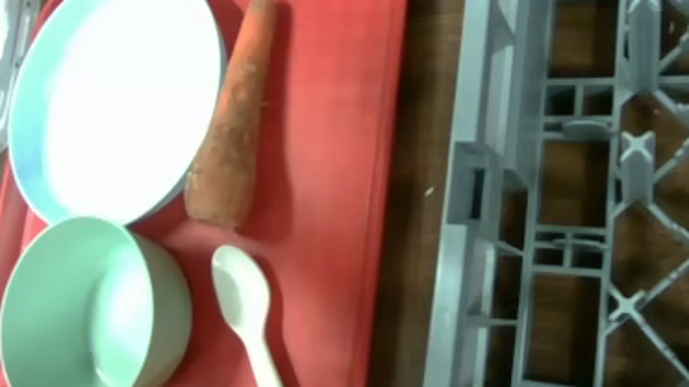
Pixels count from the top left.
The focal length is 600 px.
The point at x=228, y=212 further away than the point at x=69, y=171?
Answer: no
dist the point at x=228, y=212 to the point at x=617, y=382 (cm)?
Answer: 22 cm
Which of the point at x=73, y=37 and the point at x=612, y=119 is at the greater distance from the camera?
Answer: the point at x=73, y=37
